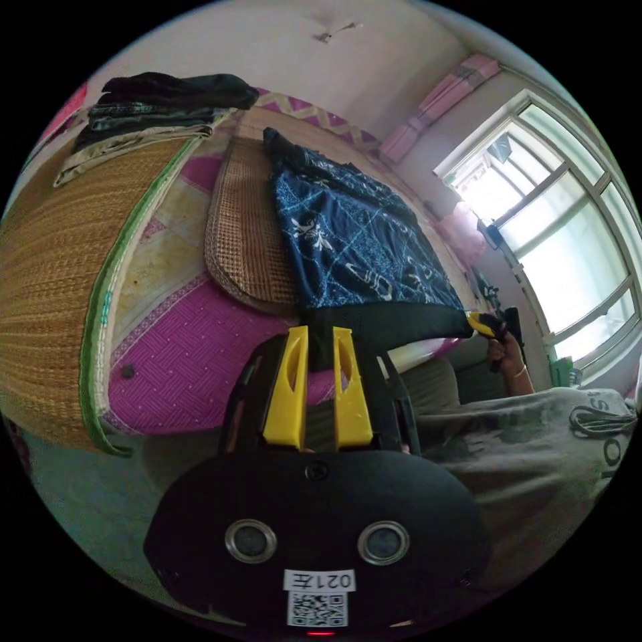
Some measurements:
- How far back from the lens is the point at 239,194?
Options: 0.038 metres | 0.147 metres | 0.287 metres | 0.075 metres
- 0.287 metres
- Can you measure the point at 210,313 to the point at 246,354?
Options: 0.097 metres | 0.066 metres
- 0.066 metres
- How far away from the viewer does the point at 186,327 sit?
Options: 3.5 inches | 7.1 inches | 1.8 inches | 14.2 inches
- 7.1 inches
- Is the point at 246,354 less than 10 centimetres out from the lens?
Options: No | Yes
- No
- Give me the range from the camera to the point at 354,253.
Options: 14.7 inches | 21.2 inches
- 14.7 inches
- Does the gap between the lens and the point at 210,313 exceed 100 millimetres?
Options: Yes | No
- Yes
